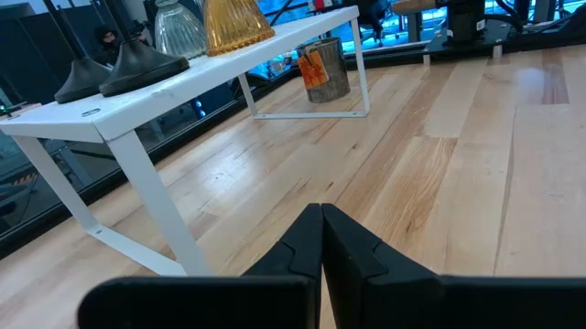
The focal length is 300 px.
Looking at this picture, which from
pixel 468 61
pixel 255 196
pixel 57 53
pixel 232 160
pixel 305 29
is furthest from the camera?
pixel 57 53

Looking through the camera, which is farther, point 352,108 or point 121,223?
point 352,108

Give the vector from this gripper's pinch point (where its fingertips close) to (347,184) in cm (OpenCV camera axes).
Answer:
(4.2, -0.2, 18.9)

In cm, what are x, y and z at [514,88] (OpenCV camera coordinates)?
(29.3, -10.6, 39.2)

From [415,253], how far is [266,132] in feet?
1.08

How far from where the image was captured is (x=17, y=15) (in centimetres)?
288.5

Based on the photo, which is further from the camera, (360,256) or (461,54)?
(461,54)

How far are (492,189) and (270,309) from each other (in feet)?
0.85

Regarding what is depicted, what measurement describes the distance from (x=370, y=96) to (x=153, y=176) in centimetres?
41.6

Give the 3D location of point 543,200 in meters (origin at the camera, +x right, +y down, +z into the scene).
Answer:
(0.182, 0.024, 0.214)

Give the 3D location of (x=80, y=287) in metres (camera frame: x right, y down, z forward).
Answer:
(-0.195, 0.109, 0.267)

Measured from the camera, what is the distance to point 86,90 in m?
0.27

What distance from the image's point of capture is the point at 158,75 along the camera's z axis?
0.22 metres

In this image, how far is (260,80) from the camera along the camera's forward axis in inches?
28.64

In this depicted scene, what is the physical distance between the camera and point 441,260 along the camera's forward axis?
194 millimetres

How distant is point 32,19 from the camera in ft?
9.89

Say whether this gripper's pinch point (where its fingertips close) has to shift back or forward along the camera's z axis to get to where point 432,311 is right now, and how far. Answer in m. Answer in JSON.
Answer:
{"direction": "back", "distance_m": 0.073}

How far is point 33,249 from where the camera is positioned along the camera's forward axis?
0.35 m

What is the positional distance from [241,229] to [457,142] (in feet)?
0.79

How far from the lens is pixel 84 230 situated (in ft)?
1.14

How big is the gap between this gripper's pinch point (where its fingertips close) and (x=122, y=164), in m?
0.12

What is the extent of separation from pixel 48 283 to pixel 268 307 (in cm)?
35.5

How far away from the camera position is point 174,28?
32.5cm

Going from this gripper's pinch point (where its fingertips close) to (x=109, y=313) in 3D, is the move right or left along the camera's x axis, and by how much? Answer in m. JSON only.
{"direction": "left", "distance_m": 0.033}

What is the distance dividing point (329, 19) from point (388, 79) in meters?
0.31

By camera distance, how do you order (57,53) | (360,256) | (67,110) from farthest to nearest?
1. (57,53)
2. (67,110)
3. (360,256)

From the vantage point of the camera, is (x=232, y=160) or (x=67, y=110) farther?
(x=232, y=160)
